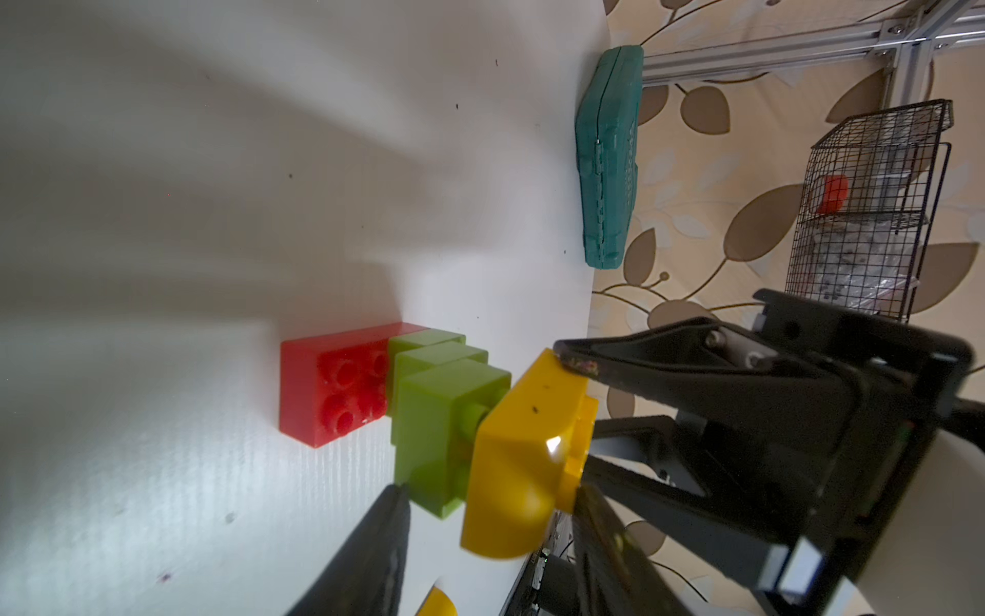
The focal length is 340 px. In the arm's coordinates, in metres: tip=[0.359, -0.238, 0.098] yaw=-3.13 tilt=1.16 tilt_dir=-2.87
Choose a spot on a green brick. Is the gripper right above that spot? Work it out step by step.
Green brick: at (432, 415)
Where the gripper would land: (333, 446)
Offset right in the picture: about -0.005 m, after correcting for the viewing angle (in raw pixels, the point is right of the landing spot)
Offset up in the picture: about 0.023 m
Picture right, in the arm's axes = (cos(yaw), sin(yaw)) = (cos(-3.13), sin(-3.13)) = (-1.000, -0.012)
Picture up, in the arm's axes = (-sin(yaw), cos(yaw)) = (0.012, -1.000)
Move = offset right * picture right + offset up * picture up = -0.005 * (-1.000, -0.012) + 0.023 * (0.012, -1.000) = (0.005, -0.023) m
New position = tip + move = (0.359, -0.238) + (0.005, -0.023) = (0.364, -0.261) m
Length of the move = sqrt(0.005^2 + (-0.023)^2) = 0.024 m
Lined up (within 0.02 m)? 0.024 >= 0.02, so no
